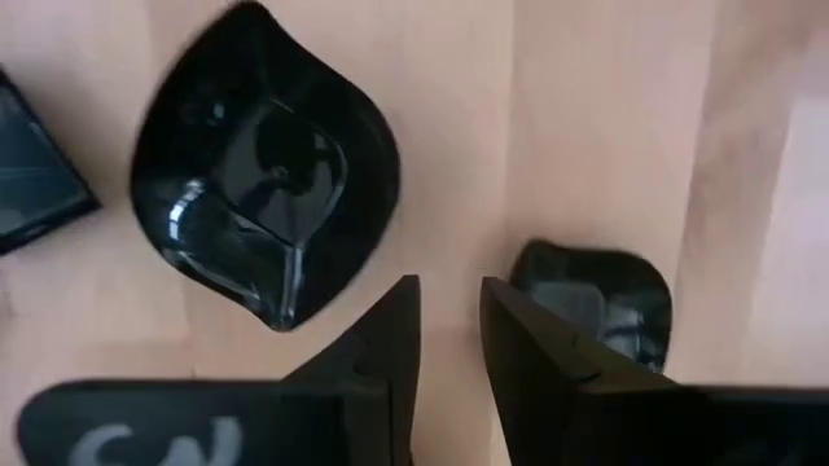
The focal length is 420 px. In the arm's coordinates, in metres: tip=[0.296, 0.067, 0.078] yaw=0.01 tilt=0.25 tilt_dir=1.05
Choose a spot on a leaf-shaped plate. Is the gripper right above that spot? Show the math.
Leaf-shaped plate: pixel (266, 194)
Going straight down, the gripper lands at: (412, 246)
Gap right in the picture ≈ -0.055 m
Gap up in the picture ≈ 0.025 m
Picture right, in the arm's axes = (cos(yaw), sin(yaw)) = (cos(0.01), sin(0.01)) = (1.000, 0.010)
Picture up, in the arm's axes = (-sin(yaw), cos(yaw)) = (-0.010, 1.000)
Move = gap right × picture right + gap up × picture up = -0.055 × (1.000, 0.010) + 0.025 × (-0.010, 1.000) = (-0.055, 0.024) m
New position = tip + move = (0.296, 0.067) + (-0.055, 0.024) = (0.241, 0.091) m
Distance to move = √((-0.055)² + 0.024²) = 0.060 m
Lined up (within 0.02 m)? 0.060 ≥ 0.02, so no
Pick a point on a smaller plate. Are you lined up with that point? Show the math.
Smaller plate: pixel (602, 304)
Going straight down, the gripper lands at: (412, 246)
Gap right in the picture ≈ 0.072 m
Gap up in the picture ≈ -0.019 m
Picture right, in the arm's axes = (cos(yaw), sin(yaw)) = (cos(0.01), sin(0.01)) = (1.000, 0.010)
Picture up, in the arm's axes = (-sin(yaw), cos(yaw)) = (-0.010, 1.000)
Move = gap right × picture right + gap up × picture up = 0.072 × (1.000, 0.010) + (-0.019) × (-0.010, 1.000) = (0.072, -0.018) m
New position = tip + move = (0.296, 0.067) + (0.072, -0.018) = (0.368, 0.049) m
Distance to move = √(0.072² + (-0.018)²) = 0.074 m
Lined up (within 0.02 m)? 0.074 ≥ 0.02, so no
